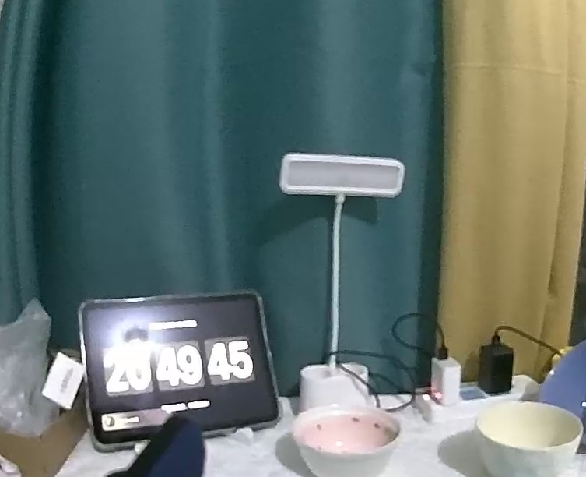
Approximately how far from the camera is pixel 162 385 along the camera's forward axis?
550mm

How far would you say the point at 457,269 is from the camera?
2.058 ft

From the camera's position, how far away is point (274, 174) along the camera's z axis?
0.63 m

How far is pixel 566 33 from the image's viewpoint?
1.813ft

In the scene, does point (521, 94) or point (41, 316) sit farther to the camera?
point (521, 94)

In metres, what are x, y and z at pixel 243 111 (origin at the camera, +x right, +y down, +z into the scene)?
(-0.072, -0.173, 0.636)

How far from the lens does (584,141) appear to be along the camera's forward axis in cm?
58.6

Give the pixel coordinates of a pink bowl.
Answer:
(348,442)

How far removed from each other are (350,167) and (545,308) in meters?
0.37

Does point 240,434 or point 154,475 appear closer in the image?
point 154,475

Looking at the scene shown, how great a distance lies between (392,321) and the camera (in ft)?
2.23

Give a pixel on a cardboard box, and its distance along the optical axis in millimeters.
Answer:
(19, 448), 406 millimeters

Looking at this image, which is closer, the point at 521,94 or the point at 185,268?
the point at 521,94

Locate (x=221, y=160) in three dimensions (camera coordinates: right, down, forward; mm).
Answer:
(-100, -106, 648)

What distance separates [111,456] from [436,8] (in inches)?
28.86

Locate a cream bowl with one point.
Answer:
(529, 442)

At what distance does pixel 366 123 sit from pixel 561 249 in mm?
338

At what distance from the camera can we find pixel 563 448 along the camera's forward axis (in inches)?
14.51

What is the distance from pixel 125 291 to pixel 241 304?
17.0 centimetres

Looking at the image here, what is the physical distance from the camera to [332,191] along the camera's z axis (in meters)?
0.57
